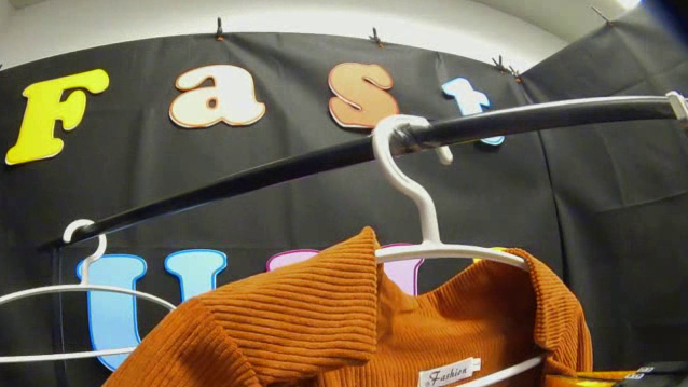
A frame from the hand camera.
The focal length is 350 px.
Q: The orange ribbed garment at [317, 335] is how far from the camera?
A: The depth is 116 millimeters.
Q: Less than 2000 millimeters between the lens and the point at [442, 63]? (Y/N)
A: Y.
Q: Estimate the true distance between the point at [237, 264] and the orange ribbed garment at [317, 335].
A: 590 millimeters
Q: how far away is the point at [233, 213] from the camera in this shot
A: It's about 699 millimeters away.
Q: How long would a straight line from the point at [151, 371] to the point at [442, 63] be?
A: ~1273 millimeters
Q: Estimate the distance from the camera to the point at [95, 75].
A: Looks like 753 millimeters.
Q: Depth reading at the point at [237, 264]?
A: Looks like 659 millimeters.
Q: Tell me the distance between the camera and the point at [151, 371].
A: That's 102 millimeters.
